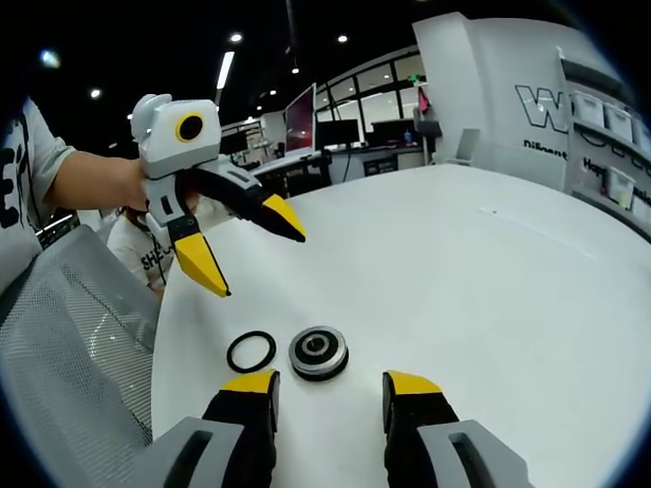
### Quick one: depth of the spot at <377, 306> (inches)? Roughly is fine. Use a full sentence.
The camera sees the spot at <377, 306> at a depth of 8in.

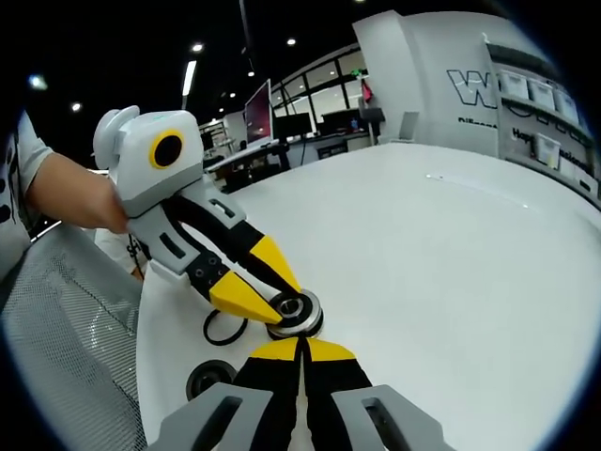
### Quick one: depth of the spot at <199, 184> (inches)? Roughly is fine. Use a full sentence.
The camera sees the spot at <199, 184> at a depth of 5in.

